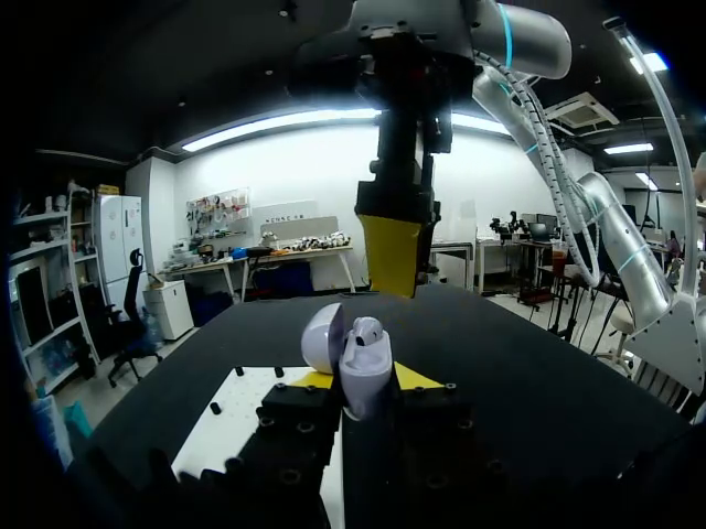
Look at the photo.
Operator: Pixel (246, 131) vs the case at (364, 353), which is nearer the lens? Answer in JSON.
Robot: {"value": "case at (364, 353)"}
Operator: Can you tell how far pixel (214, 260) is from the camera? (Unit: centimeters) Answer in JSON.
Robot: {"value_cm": 260.1}
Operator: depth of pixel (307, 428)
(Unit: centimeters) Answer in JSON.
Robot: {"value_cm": 6.7}
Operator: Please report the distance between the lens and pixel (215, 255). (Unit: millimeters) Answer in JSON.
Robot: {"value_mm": 2854}
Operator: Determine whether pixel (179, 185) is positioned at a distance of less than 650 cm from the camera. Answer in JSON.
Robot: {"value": true}
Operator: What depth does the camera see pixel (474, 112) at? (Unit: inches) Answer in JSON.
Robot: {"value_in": 92.5}
